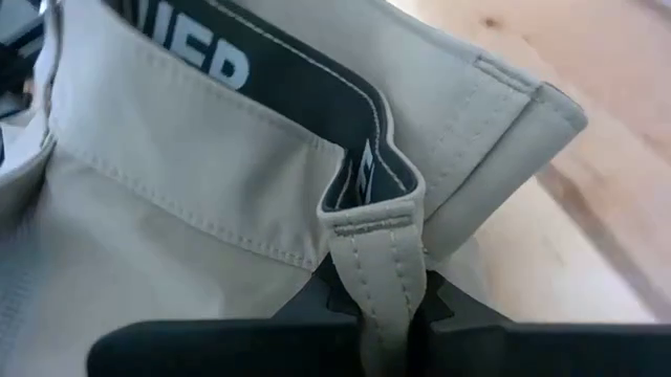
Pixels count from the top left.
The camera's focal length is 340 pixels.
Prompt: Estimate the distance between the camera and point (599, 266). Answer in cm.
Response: Approx. 13.0 centimetres.

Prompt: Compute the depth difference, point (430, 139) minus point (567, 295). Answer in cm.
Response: Approx. -3.4 centimetres.

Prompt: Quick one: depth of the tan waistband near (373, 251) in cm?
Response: Approx. 6.7 centimetres.

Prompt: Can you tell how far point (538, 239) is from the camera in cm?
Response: Approx. 14.1 centimetres.

